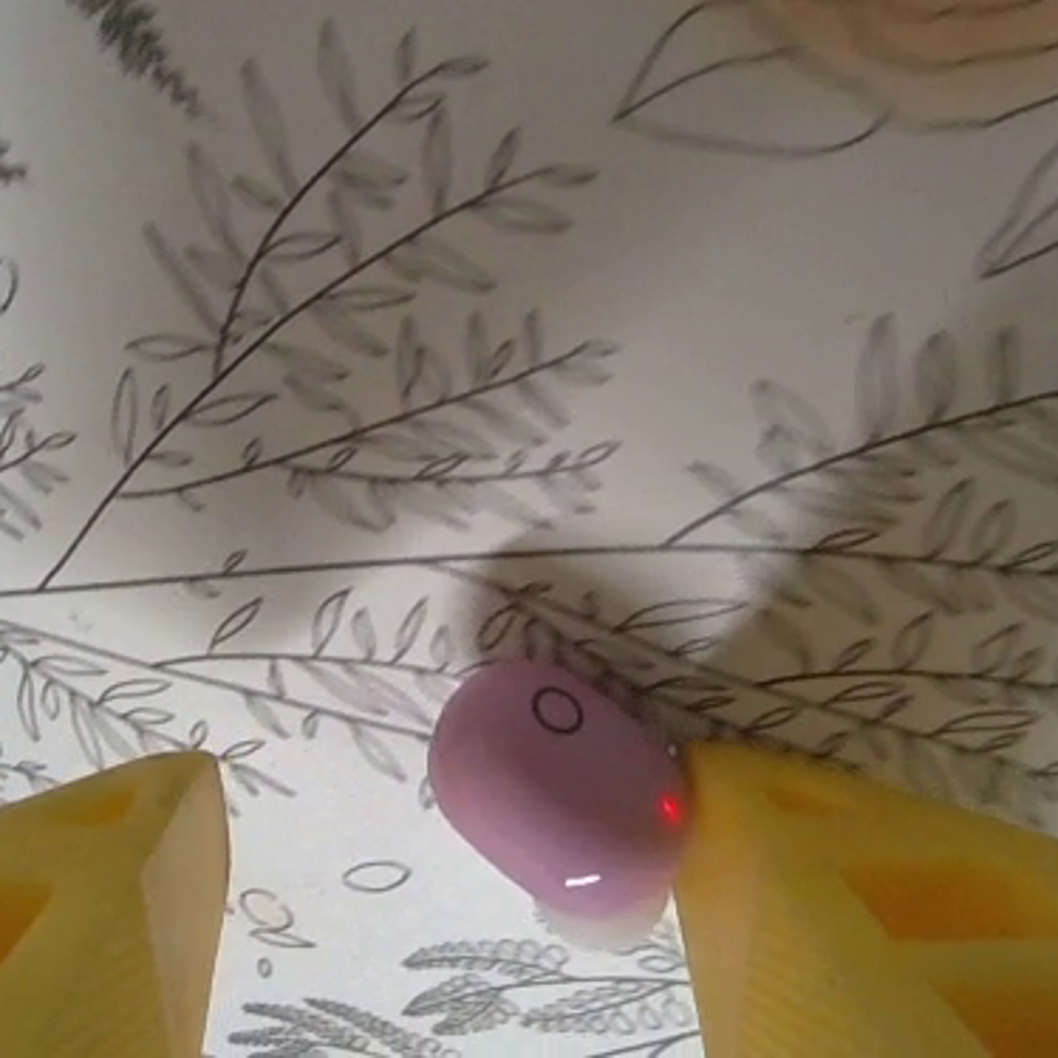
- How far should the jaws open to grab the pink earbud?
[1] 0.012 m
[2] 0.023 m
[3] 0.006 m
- 2
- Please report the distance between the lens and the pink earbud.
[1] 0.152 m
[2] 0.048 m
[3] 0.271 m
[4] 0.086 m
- 4
